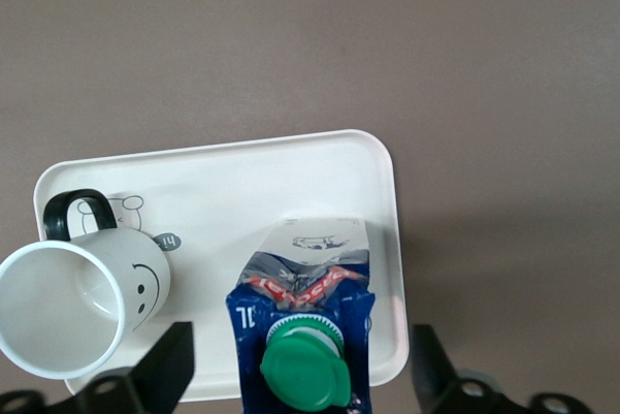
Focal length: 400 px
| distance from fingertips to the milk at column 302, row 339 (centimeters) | 1.9 |
